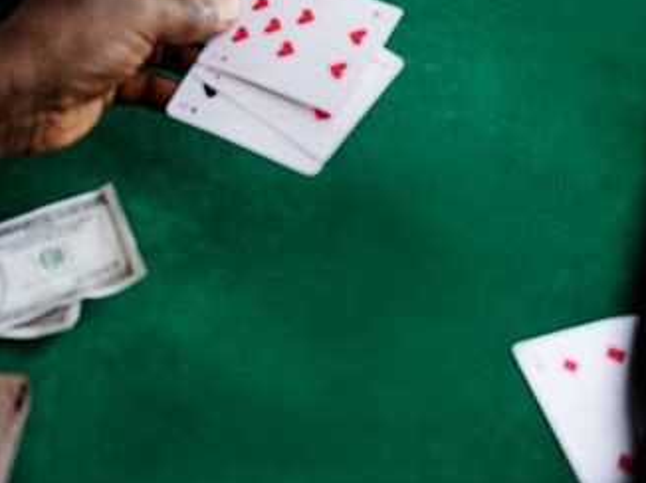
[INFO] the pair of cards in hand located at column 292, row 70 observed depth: 109.8 cm
